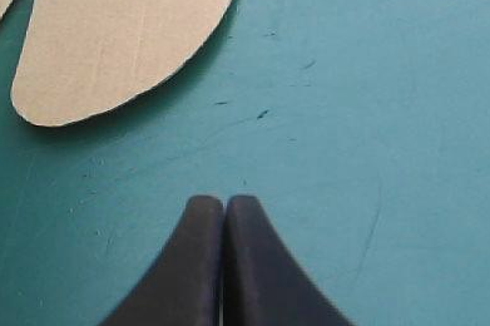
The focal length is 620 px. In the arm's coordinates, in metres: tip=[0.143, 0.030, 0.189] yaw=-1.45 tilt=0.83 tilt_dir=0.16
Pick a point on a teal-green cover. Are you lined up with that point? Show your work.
Teal-green cover: at (417, 57)
Going straight down, the gripper lands at: (226, 306)
Error right in the picture ≈ 0.080 m
Error up in the picture ≈ 0.101 m
Picture right, in the arm's axes = (cos(yaw), sin(yaw)) = (cos(-1.45), sin(-1.45)) = (0.121, -0.993)
Picture up, in the arm's axes = (-sin(yaw), cos(yaw)) = (0.993, 0.121)
Move = error right × picture right + error up × picture up = 0.080 × (0.121, -0.993) + 0.101 × (0.993, 0.121) = (0.110, -0.067) m
New position = tip + move = (0.143, 0.030) + (0.110, -0.067) = (0.253, -0.037) m
Length of the move = √(0.110² + (-0.067)²) = 0.129 m
Lined up (within 0.02 m)? 0.129 ≥ 0.02, so no
